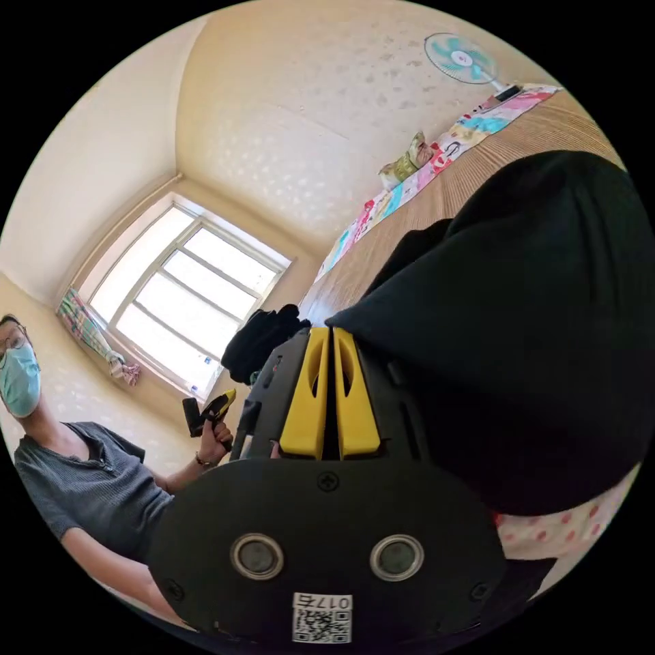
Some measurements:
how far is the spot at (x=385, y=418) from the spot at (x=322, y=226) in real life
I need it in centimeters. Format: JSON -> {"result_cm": 191.2}
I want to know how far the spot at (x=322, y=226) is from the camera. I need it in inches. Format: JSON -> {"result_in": 64.9}
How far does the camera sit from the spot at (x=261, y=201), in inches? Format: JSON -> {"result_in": 63.1}
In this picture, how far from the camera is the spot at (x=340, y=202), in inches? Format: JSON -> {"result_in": 53.6}
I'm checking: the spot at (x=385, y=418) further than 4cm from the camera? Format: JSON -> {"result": true}
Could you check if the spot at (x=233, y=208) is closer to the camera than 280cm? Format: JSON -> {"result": true}
